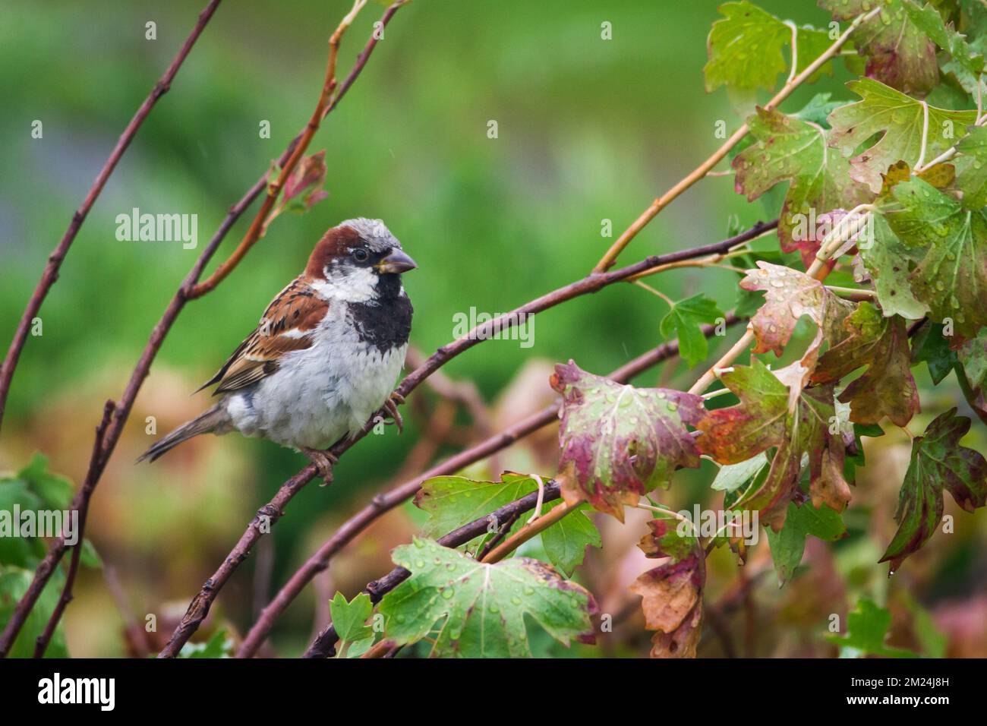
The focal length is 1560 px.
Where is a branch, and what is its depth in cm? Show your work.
Location: (414, 383)
Endpoints: (158, 654), (775, 224)
Size in the image = sqrt((775 - 158)^2 + (654 - 224)^2) = 752 px
Physical size: about 33.8 cm
Depth = focal length * physical size / size in the image = 1560 * 33.8 / 752 = 70.1 cm
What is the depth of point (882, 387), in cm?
62.2
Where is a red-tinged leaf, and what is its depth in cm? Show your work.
Location: (780, 434)
Endpoints: (726, 373), (839, 509)
Size in the image = sqrt((839 - 726)^2 + (509 - 373)^2) = 177 px
Physical size: about 6.8 cm
Depth = focal length * physical size / size in the image = 1560 * 6.8 / 177 = 59.9 cm
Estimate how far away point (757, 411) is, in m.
0.599
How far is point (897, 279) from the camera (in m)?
0.618
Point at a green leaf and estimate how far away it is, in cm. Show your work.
Location: (482, 603)
Endpoints: (387, 595), (594, 610)
Size in the image = sqrt((594 - 387)^2 + (610 - 595)^2) = 208 px
Physical size: about 8.0 cm
Depth = focal length * physical size / size in the image = 1560 * 8.0 / 208 = 60.0 cm
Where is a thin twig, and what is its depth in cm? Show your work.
Location: (723, 150)
Endpoints: (594, 269), (881, 6)
Size in the image = sqrt((881 - 594)^2 + (269 - 6)^2) = 389 px
Physical size: about 17.9 cm
Depth = focal length * physical size / size in the image = 1560 * 17.9 / 389 = 71.8 cm
